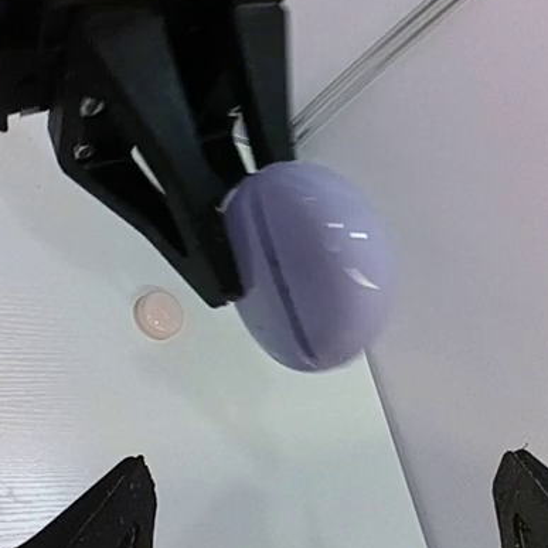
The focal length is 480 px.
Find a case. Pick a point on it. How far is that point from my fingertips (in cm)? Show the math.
Where the fingertips would meet: at (325, 486), depth ≈ 9.3 cm
Case: at (306, 265), depth ≈ 9.8 cm
Forward = object depth − fingertip depth = 9.8 − 9.3 = 0.5 cm
Right of the fingertips ≈ -0.4 cm
Down from the fingertips ≈ -4.7 cm
Total distance = √(forward² + right² + down²) = √(0.5² + (-0.4)² + (-4.7)²) = 4.7 cm
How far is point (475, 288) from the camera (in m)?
0.575
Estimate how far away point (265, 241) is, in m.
0.102
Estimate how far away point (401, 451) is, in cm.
60.2
